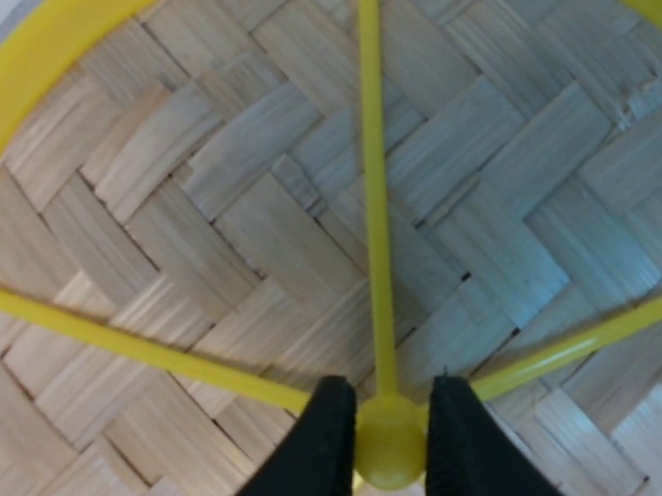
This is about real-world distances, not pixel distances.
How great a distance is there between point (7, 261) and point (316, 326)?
0.07 metres

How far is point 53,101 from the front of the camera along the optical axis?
0.15m

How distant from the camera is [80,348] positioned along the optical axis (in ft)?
0.47

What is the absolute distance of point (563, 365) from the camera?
0.452 feet

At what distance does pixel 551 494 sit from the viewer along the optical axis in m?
0.08

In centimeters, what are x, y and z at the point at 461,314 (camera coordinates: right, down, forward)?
(2.7, 1.4, 13.9)

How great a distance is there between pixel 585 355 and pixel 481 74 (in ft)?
0.21

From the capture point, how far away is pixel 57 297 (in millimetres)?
147

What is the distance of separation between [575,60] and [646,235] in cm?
4.0

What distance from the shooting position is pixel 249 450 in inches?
5.54

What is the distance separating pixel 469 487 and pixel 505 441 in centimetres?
1.3

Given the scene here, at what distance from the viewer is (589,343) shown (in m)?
0.14

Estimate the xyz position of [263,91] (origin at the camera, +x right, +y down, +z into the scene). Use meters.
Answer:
(-0.014, -0.033, 0.145)

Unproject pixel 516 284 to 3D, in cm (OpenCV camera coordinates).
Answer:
(3.9, 0.8, 13.8)

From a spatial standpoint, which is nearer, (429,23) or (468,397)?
(468,397)

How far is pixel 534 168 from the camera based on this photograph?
0.459 feet

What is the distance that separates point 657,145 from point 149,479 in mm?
128

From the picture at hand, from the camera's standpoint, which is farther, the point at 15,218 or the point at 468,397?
the point at 15,218

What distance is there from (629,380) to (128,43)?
0.13m

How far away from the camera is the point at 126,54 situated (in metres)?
0.15
